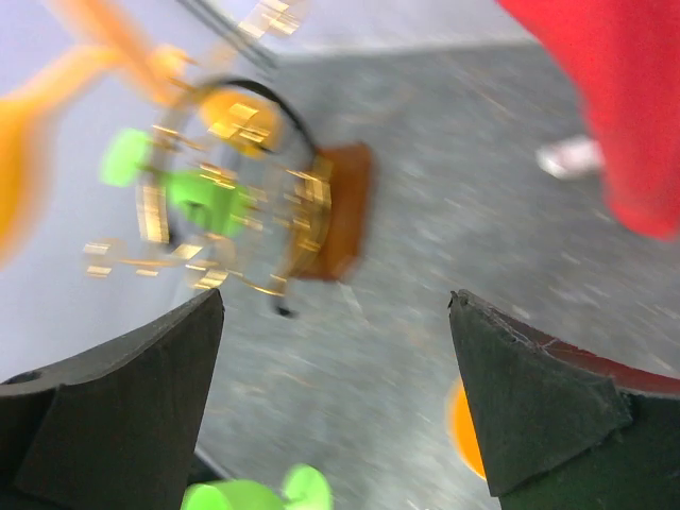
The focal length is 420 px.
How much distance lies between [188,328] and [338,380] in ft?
1.54

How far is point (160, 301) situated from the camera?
2.785ft

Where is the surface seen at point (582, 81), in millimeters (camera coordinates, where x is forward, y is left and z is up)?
(210, -125, 90)

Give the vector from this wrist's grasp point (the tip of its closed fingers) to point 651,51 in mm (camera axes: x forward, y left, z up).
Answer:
(46, -150, 114)

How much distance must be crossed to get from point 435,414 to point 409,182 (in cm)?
30.2

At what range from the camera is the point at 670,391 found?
0.06 m

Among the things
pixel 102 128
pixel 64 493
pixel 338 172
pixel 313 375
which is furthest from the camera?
pixel 102 128

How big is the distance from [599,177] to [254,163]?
565mm

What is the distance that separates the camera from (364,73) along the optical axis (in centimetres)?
67.5

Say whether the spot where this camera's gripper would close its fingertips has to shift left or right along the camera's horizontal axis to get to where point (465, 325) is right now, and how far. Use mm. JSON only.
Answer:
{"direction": "right", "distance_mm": 42}

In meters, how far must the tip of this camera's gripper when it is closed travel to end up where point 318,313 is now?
0.47

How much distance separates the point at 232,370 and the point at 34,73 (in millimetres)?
539

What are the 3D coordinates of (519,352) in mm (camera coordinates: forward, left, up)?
(93, -41, -22)

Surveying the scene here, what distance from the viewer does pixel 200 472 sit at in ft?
2.11

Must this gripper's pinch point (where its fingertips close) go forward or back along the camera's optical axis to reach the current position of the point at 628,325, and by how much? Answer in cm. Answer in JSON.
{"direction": "forward", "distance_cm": 24.3}

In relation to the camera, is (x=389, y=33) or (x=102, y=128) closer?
(x=389, y=33)

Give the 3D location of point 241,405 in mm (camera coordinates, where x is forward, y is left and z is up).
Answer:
(649, 154, -234)

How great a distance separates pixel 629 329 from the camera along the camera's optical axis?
39.2 centimetres

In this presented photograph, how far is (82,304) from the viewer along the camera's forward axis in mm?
737

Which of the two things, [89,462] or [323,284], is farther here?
[323,284]

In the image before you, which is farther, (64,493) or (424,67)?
(424,67)

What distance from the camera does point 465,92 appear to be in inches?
21.95

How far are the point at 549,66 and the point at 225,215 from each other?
1.505 ft

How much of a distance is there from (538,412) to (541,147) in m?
0.47

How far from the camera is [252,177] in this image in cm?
77.5

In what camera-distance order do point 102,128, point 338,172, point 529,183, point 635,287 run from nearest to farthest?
1. point 635,287
2. point 529,183
3. point 338,172
4. point 102,128

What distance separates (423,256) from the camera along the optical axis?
0.53 m
